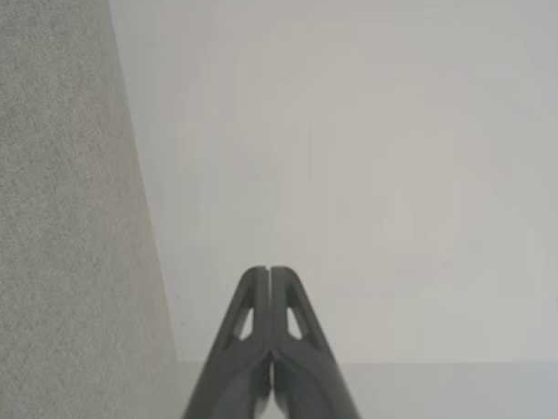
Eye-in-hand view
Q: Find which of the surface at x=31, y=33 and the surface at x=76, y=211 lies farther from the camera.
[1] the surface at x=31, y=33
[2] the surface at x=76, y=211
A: [2]
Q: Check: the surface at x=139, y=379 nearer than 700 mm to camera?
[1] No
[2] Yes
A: [2]
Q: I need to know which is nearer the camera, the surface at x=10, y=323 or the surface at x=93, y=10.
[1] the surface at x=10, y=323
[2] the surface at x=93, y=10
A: [1]
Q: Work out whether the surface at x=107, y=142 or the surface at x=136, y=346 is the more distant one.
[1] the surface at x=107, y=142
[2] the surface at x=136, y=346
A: [2]
